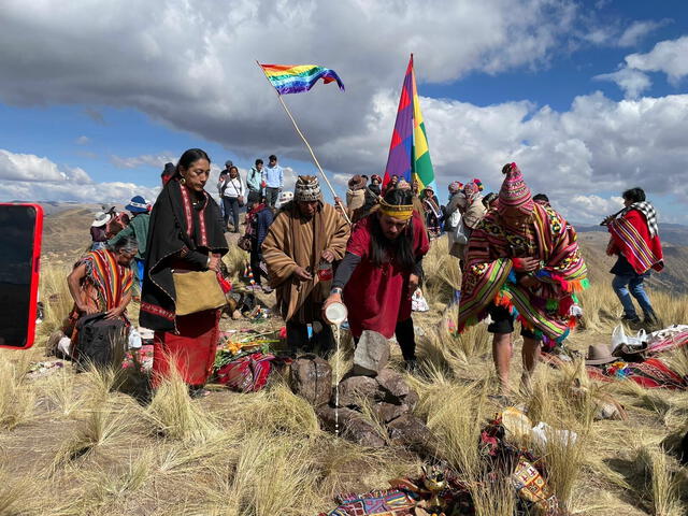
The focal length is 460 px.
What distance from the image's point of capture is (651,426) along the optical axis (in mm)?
3275

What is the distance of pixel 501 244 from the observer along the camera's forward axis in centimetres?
338

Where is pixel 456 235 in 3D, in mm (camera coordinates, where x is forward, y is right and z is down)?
(5973, 1447, -284)

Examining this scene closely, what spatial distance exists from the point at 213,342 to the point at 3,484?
5.47 feet

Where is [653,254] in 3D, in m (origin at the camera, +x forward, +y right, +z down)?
(6.30, 4.20, -0.05)

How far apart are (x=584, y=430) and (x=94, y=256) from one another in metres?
4.20

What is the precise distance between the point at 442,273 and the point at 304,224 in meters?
4.77

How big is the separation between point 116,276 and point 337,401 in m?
2.56

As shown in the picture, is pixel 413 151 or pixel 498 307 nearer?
pixel 498 307

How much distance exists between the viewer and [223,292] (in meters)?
3.52

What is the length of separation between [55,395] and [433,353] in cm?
339

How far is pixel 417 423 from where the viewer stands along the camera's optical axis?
2986 mm

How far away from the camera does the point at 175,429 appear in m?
2.95

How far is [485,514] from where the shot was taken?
202 cm

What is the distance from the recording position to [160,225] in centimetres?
313

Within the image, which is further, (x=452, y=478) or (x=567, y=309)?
(x=567, y=309)

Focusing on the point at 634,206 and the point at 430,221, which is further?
the point at 430,221

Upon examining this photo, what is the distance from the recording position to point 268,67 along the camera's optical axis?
631cm

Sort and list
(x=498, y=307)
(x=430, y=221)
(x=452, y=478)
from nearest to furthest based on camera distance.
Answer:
(x=452, y=478) < (x=498, y=307) < (x=430, y=221)

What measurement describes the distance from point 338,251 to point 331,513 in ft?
7.40

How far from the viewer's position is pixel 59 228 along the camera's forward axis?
78.3m

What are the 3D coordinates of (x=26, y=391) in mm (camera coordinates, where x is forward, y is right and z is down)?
(3539, -2425, 1022)

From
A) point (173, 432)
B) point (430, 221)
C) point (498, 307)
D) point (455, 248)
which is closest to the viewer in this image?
point (173, 432)
